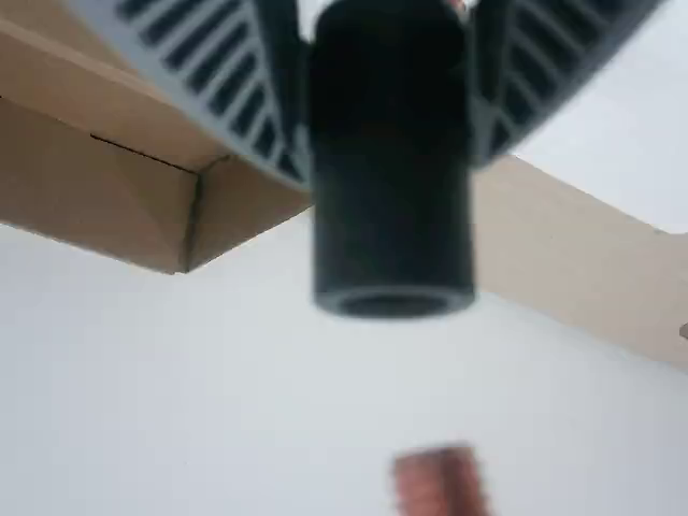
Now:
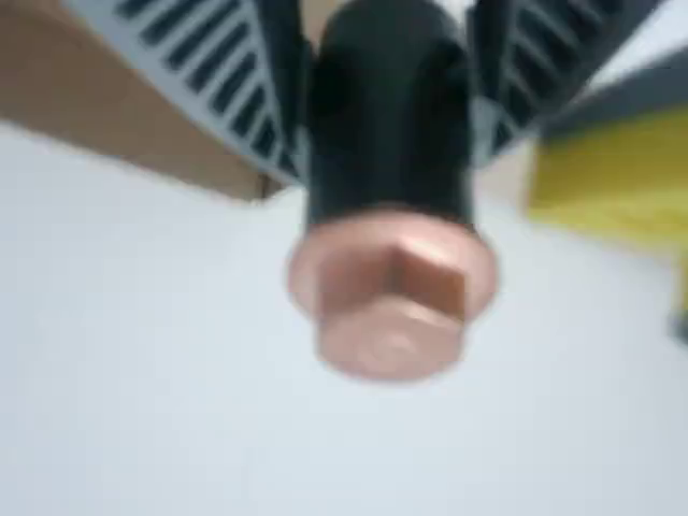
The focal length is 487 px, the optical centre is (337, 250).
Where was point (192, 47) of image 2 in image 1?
on the gripper
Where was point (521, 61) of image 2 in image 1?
on the gripper
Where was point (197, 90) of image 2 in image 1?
on the gripper
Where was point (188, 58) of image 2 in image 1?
on the gripper
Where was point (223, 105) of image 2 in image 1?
on the gripper
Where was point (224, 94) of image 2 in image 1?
on the gripper
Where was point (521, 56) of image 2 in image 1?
on the gripper
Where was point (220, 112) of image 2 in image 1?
on the gripper
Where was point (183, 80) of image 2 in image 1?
on the gripper
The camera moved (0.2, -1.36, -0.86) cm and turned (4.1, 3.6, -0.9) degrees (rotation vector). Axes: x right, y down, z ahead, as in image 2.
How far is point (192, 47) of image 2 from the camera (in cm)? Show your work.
In image 1: it moves with the camera, so can't triangulate
Depth ~ 9.0 cm
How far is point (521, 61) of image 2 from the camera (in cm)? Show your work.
In image 1: it moves with the camera, so can't triangulate
Depth ~ 9.7 cm
